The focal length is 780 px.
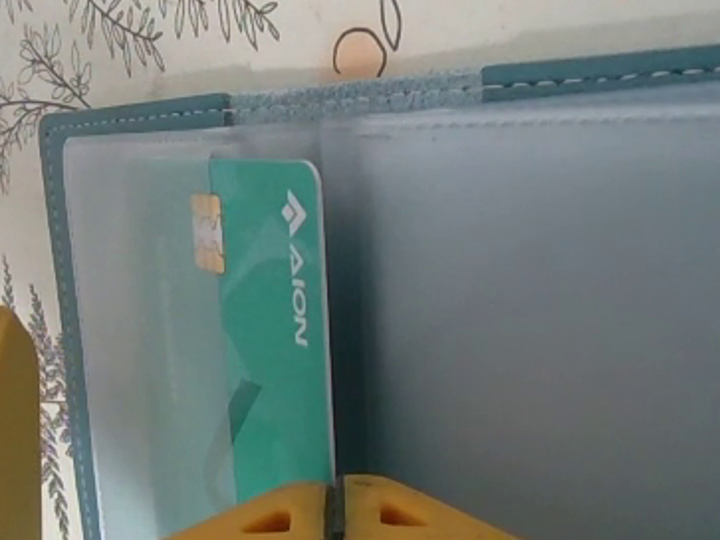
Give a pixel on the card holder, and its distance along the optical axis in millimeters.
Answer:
[627, 340], 83 millimeters

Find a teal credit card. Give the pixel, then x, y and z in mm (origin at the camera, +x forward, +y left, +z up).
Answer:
(268, 340), at (107, 12, -10)

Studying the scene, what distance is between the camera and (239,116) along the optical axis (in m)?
0.12

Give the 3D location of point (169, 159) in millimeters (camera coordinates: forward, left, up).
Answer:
(126, 31, 18)

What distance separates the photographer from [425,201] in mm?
97

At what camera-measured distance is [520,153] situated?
88mm

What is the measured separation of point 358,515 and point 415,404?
2.4 centimetres

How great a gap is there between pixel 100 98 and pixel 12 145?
3.8cm

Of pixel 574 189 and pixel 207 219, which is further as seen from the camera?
pixel 207 219

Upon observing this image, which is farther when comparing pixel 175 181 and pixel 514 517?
pixel 175 181

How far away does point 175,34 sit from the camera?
12.8 centimetres

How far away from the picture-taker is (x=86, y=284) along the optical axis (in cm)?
15.5

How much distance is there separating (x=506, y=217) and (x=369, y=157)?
0.02m

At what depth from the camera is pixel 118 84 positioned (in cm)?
14.1

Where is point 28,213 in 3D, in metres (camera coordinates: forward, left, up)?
(0.170, 0.073, 0.013)

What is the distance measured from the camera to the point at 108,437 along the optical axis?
16.0cm

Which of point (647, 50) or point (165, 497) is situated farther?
point (165, 497)

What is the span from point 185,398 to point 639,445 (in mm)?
77

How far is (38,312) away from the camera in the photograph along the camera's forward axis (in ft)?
0.57
